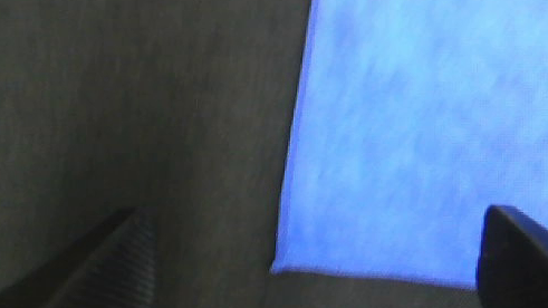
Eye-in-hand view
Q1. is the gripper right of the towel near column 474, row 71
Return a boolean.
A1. False

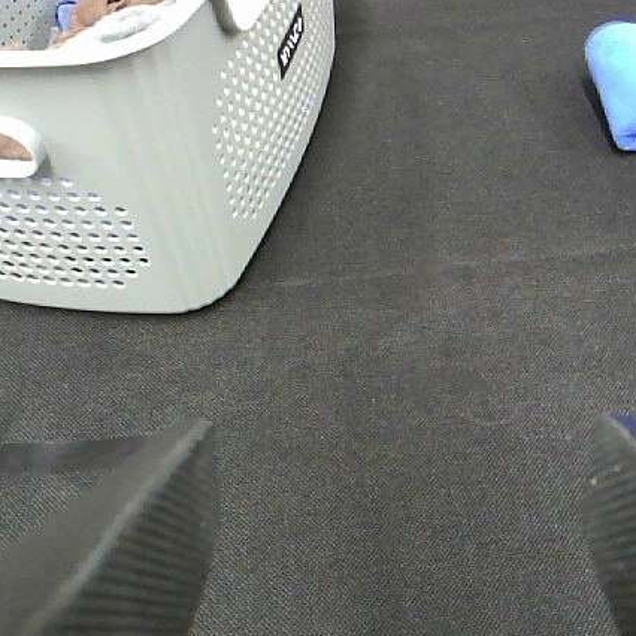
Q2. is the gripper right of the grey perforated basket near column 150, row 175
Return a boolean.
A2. True

